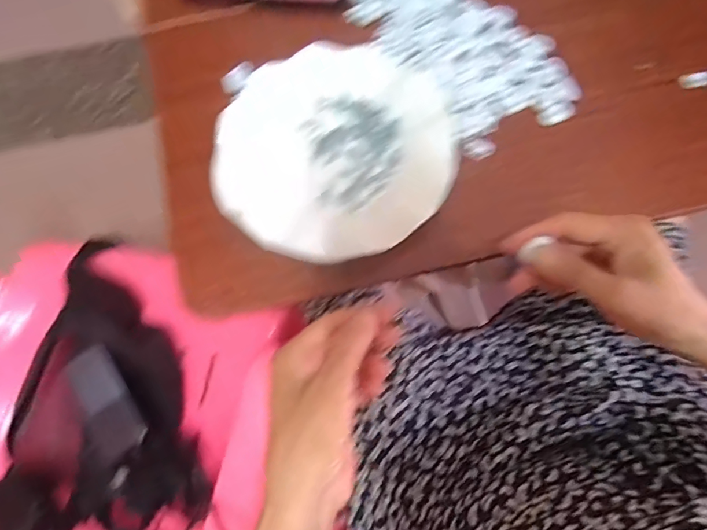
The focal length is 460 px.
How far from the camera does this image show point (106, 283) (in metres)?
0.56

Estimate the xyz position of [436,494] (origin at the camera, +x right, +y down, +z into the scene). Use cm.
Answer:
(7.4, 20.6, 41.5)

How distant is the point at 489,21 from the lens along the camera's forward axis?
1.387 feet

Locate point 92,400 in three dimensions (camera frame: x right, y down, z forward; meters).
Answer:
(-0.302, 0.157, 0.538)

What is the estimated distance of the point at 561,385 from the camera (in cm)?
45.8

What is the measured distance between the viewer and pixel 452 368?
0.46 meters

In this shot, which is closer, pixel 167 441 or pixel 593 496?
pixel 593 496

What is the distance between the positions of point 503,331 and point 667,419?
6.26 inches

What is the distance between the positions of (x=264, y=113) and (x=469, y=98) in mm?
176

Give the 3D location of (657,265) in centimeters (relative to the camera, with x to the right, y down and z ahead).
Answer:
(19.1, 0.0, 29.1)

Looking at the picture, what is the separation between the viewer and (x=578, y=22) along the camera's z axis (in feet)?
1.56

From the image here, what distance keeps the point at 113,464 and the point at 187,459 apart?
85mm

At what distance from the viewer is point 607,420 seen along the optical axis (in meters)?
0.43

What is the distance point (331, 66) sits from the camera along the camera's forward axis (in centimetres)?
40.6

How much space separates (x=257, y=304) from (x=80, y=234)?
2.170ft

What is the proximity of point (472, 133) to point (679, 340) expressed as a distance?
21.3cm

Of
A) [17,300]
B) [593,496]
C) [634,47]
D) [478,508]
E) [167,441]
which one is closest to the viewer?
[593,496]

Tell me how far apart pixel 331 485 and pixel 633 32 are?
0.51 m

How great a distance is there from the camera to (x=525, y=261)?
321mm

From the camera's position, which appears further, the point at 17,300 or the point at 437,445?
the point at 17,300

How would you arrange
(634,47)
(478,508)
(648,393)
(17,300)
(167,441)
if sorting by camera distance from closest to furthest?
(478,508)
(648,393)
(634,47)
(167,441)
(17,300)

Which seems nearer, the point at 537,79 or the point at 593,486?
the point at 593,486

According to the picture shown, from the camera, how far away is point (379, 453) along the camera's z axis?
0.43 metres
